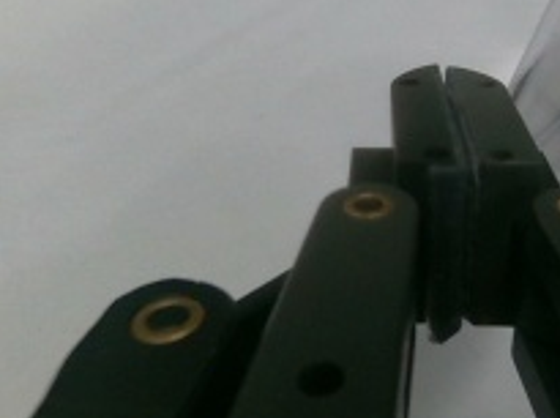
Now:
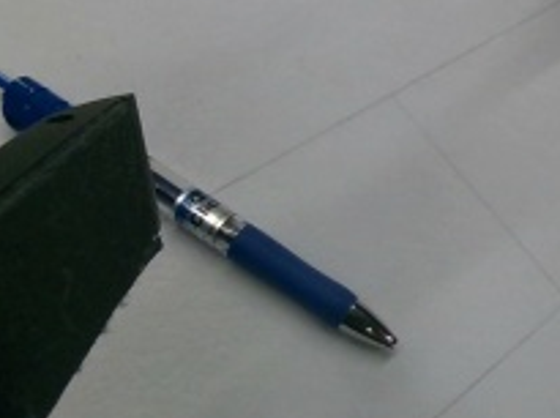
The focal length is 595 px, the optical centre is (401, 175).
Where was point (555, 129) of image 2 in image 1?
out of view
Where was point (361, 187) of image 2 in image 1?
out of view
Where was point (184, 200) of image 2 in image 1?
out of view
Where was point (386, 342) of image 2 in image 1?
out of view
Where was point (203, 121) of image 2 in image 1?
out of view
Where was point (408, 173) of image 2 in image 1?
out of view
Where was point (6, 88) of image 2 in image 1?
out of view
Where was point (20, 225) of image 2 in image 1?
on the gripper
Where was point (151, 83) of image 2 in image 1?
out of view
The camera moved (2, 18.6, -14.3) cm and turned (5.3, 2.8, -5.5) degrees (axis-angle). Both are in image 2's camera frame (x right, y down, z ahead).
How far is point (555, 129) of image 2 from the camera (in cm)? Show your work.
Same point in image 1: out of view, so can't triangulate
Estimated depth ≈ 21.7 cm
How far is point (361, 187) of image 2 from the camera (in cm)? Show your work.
Same point in image 1: out of view, so can't triangulate
Estimated depth ≈ 19.3 cm
